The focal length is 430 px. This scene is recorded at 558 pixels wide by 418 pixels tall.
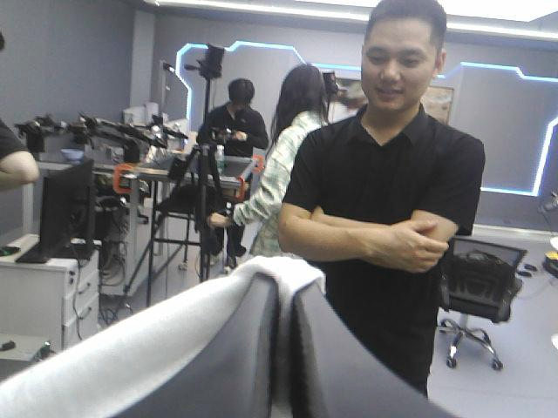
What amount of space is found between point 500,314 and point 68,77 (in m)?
3.70

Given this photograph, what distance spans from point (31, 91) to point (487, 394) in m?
3.67

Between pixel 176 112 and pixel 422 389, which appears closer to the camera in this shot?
pixel 422 389

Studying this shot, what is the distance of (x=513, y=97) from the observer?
440.7 cm

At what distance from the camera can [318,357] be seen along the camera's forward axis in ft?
0.25

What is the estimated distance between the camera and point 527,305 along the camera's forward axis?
3462 millimetres

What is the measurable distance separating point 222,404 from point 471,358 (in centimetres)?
299.1

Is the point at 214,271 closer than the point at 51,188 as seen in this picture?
No

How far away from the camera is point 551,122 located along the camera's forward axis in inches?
172.80

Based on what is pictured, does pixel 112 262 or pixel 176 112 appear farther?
pixel 176 112

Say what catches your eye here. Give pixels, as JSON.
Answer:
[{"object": "T-shirt", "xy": [130, 357]}]

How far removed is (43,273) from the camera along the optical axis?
2.17 meters

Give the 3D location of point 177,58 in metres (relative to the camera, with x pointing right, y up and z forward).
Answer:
(-1.013, 1.312, 4.357)

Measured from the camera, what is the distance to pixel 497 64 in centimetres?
439.1

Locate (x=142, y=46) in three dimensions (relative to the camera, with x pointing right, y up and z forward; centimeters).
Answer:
(-138.1, 145.3, 442.3)

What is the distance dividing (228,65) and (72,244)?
256.5 cm

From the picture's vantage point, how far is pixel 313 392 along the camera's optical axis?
2.66 inches

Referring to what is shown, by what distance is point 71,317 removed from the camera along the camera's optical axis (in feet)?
7.57
